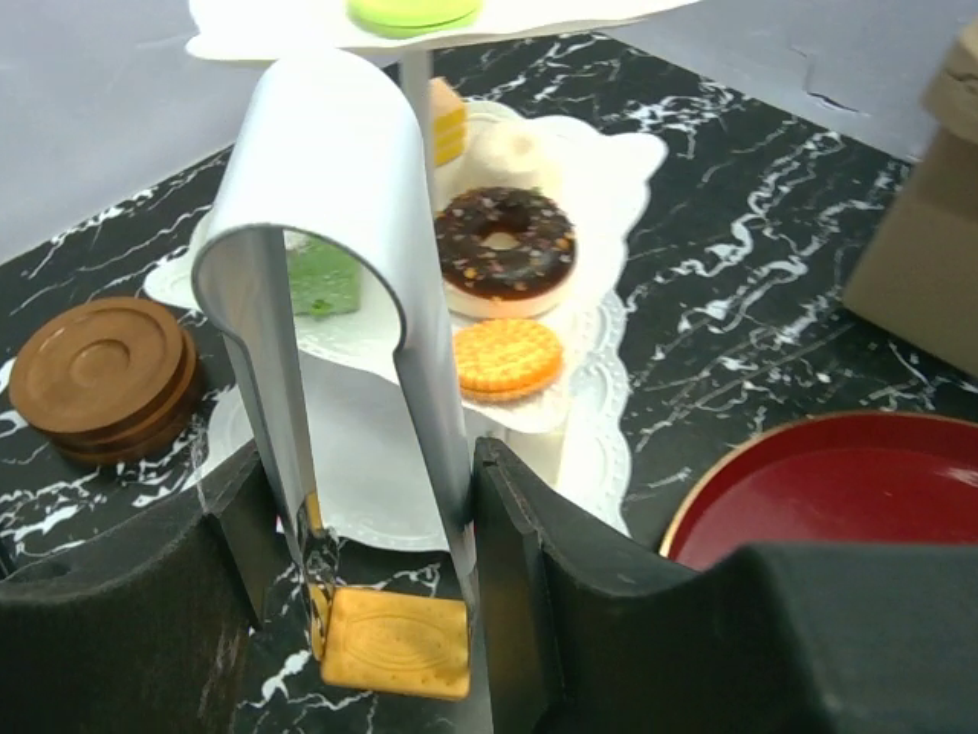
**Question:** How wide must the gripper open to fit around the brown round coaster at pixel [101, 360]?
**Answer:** Roughly 4.2 in.

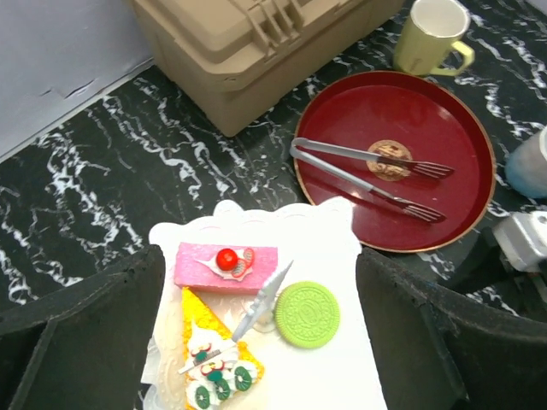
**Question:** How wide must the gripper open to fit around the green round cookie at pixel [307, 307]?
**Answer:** Roughly 1.7 in.

